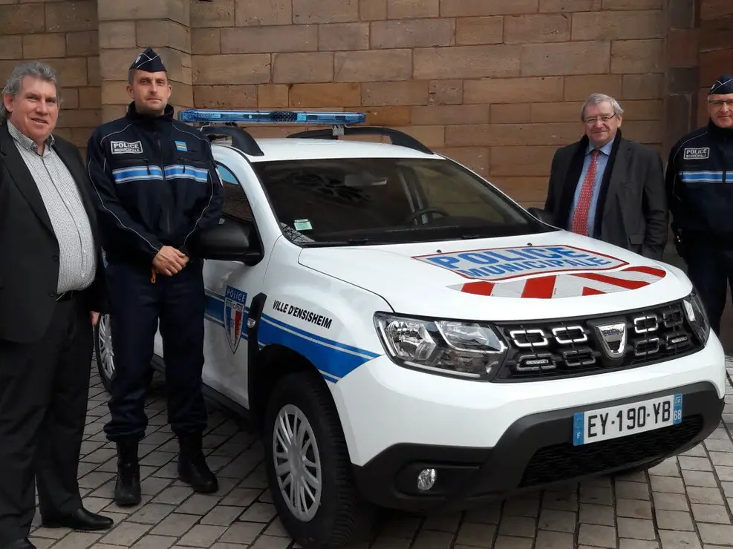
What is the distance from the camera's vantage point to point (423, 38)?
8.51m

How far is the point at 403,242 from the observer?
12.7 ft

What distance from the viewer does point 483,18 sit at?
8343 mm

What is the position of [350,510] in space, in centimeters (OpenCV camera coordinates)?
(-6, 88, 317)

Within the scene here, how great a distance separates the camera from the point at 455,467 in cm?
291

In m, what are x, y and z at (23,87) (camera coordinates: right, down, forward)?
(-1.33, -0.73, 3.33)

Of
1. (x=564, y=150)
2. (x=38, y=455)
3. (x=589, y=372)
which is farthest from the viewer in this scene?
(x=564, y=150)

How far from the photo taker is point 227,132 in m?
4.66

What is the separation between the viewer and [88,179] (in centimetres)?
365

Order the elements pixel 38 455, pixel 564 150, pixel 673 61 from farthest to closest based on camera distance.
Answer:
1. pixel 673 61
2. pixel 564 150
3. pixel 38 455

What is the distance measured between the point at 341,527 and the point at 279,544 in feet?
1.55

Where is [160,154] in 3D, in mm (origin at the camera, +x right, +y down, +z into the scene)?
(-941, -547, 3890)

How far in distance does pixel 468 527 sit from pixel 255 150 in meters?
2.16

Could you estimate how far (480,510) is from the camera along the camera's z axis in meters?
3.83

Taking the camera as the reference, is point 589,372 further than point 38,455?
No

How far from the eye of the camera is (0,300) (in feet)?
10.7

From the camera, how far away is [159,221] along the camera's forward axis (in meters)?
3.87

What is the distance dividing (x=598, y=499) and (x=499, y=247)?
129cm

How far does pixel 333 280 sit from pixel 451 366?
0.65 metres

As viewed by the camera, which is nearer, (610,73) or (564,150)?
(564,150)

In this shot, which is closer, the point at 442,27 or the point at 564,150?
the point at 564,150

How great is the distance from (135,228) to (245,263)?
0.52 m

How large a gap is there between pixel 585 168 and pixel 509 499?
6.97ft
